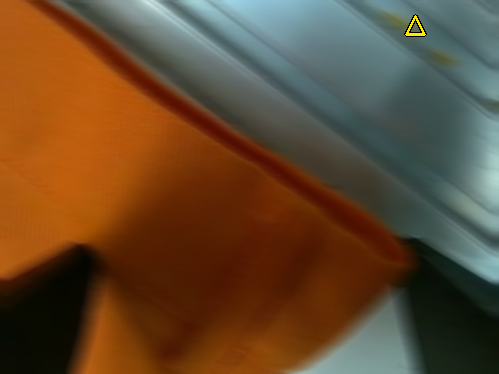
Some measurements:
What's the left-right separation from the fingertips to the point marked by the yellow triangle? right by 41 millimetres
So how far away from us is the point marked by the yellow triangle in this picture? ~128 millimetres
